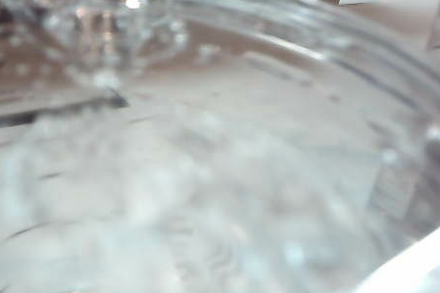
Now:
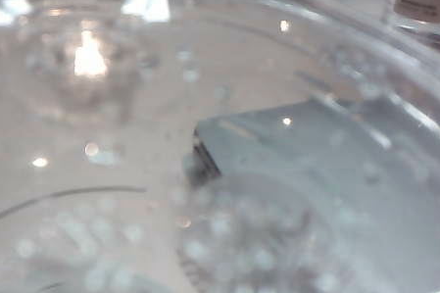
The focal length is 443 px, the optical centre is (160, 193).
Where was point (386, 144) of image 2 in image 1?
out of view
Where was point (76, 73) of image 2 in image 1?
out of view
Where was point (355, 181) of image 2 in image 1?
out of view
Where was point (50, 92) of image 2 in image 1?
out of view
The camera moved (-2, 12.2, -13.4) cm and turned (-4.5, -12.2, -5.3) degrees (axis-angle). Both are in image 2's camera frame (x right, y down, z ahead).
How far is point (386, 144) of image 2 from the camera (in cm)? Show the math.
Match in image 1: out of view, so can't triangulate
Depth by eye ~ 21.7 cm
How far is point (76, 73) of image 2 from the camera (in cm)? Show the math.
Match in image 1: out of view, so can't triangulate
Depth by eye ~ 28.4 cm
